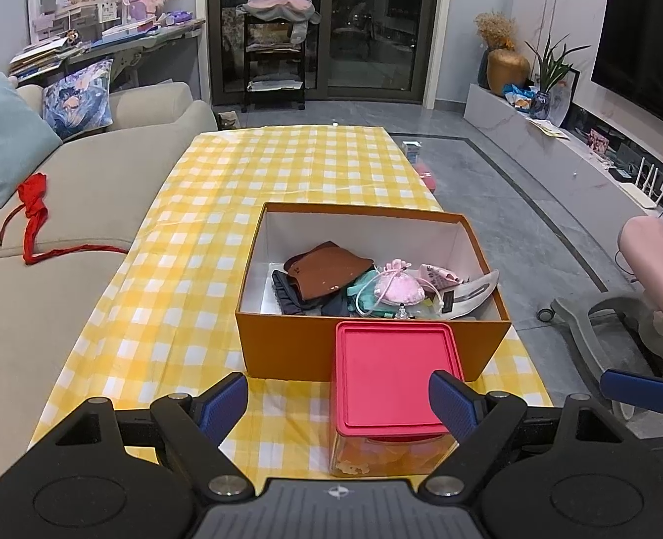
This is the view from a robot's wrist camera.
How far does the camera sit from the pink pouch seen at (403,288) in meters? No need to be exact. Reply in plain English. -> The estimated depth of the pink pouch seen at (403,288) from the camera is 0.45 m.
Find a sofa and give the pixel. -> (103,197)
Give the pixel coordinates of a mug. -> No mug in view, so I can't say.
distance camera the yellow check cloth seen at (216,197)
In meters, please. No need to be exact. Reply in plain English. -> From the viewpoint of this photo, the yellow check cloth seen at (216,197) is 0.72 m away.
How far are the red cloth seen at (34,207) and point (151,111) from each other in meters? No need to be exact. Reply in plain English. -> A straight line from the red cloth seen at (34,207) to point (151,111) would be 0.66 m long.
